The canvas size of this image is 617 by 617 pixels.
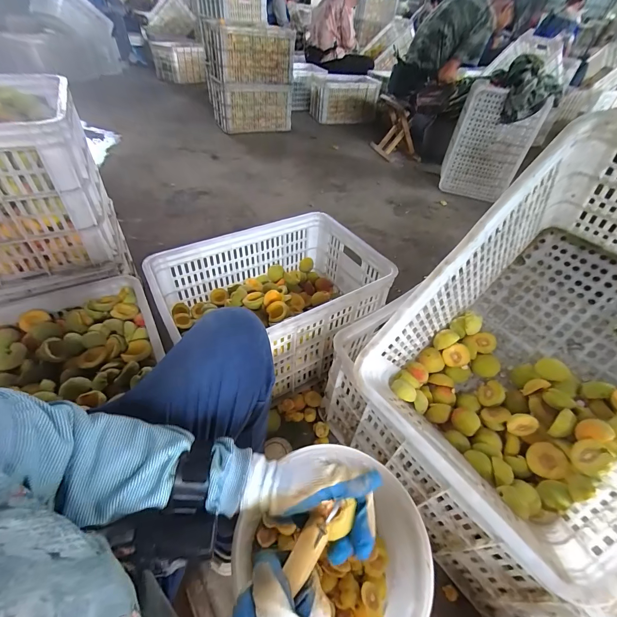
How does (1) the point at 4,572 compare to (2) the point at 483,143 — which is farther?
(2) the point at 483,143

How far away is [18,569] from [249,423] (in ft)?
0.94

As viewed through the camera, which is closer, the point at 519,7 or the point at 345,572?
the point at 345,572

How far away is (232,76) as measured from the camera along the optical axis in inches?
69.29

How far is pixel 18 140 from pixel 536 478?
0.99 meters

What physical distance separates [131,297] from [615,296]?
0.96 metres

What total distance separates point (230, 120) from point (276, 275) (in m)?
1.68

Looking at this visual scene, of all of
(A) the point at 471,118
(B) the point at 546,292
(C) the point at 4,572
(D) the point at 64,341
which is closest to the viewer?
(C) the point at 4,572

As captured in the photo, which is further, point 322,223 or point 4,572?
point 322,223

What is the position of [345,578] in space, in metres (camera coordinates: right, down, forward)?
(0.061, 0.441, 0.514)

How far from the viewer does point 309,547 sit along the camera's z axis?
0.942ft

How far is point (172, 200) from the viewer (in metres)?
1.56

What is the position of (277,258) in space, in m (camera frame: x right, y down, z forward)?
(-0.094, -0.153, 0.960)

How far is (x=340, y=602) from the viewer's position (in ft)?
1.62

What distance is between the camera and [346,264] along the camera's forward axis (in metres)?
0.94

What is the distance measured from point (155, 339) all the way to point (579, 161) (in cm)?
78.2

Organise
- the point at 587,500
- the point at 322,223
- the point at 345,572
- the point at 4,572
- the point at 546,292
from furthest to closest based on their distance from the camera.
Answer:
the point at 322,223 > the point at 546,292 > the point at 345,572 > the point at 587,500 > the point at 4,572

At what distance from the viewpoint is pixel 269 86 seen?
1.98 meters

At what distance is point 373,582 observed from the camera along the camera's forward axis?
51.2cm

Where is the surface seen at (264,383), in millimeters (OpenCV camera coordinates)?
(-63, 108, 454)

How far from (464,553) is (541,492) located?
0.17 m

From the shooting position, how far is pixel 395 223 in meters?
1.66

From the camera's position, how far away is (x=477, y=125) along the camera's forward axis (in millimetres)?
1636
